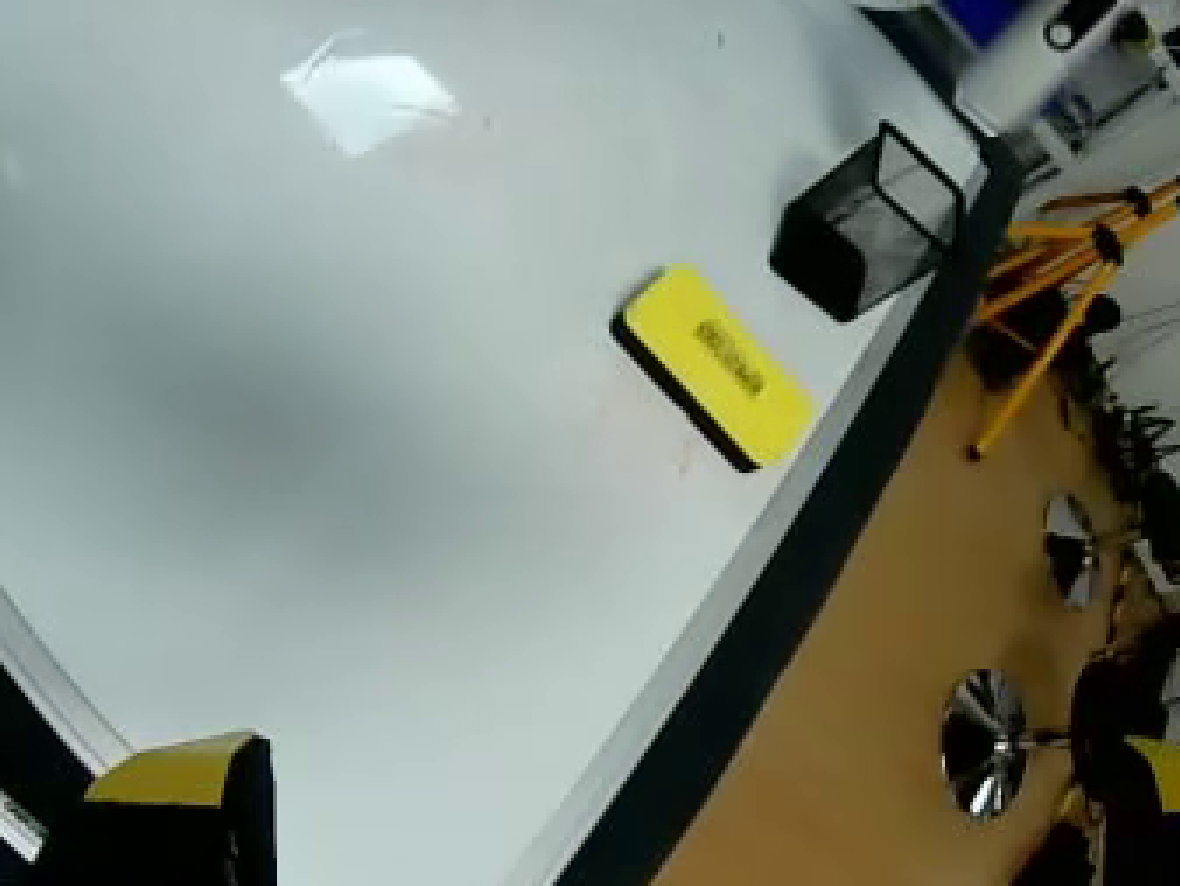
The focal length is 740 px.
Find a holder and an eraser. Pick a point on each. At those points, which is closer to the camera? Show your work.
Holder: pixel (873, 222), depth: about 41.0 cm
Eraser: pixel (716, 365), depth: about 36.7 cm
Depths: 36.7 < 41.0
Closer: eraser
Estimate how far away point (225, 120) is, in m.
0.282
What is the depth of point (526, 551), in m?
0.307
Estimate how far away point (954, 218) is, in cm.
43.9
